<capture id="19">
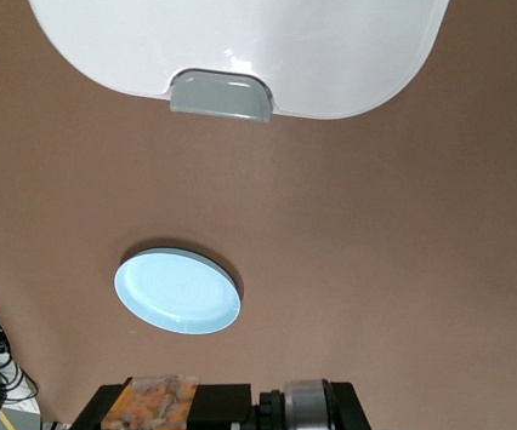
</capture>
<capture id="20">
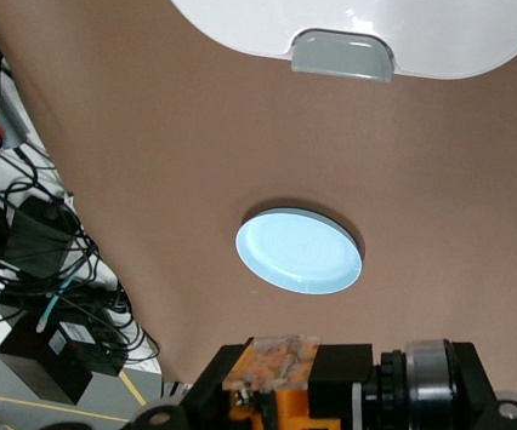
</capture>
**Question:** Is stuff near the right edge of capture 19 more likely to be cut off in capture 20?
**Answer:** yes

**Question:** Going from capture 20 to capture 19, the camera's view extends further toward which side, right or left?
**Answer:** right

